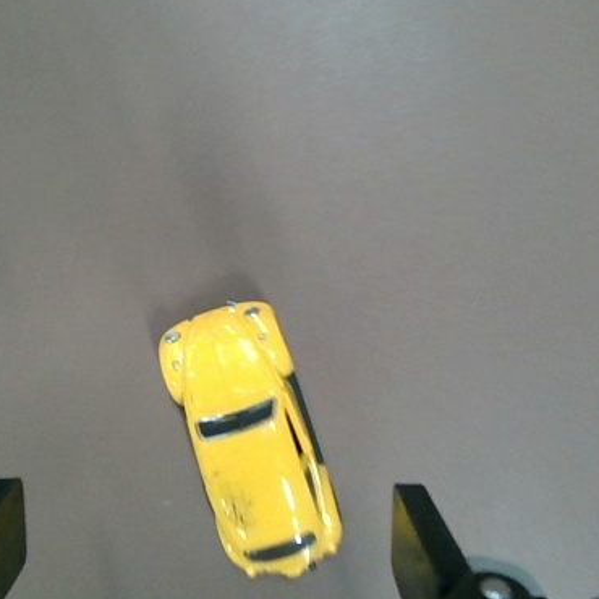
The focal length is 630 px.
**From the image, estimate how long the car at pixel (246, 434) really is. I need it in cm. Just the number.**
9.9

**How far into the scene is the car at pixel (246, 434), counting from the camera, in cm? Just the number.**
21.3

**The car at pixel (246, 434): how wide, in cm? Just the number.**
4.1

